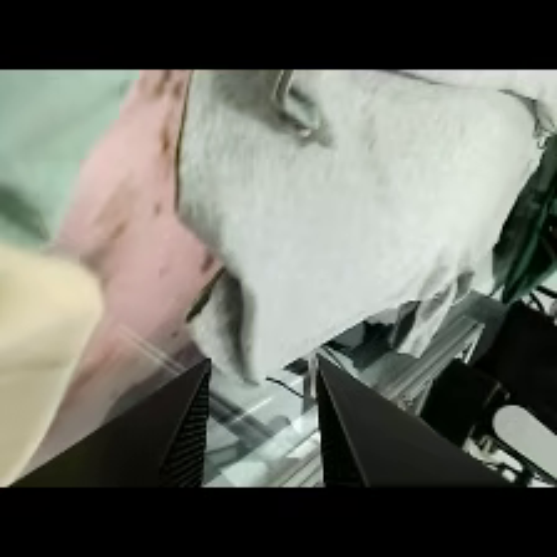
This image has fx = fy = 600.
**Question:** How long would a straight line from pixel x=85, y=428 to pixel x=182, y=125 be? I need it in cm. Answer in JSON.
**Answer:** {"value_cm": 16.7}

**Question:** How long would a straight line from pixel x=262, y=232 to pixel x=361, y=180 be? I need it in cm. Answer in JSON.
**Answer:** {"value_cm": 9.9}

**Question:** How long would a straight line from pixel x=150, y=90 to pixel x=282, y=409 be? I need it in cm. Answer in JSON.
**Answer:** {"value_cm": 31.7}

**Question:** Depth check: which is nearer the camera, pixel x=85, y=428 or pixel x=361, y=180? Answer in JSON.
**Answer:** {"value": "pixel x=85, y=428"}

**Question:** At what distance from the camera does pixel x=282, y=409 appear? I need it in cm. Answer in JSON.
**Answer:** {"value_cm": 49.2}

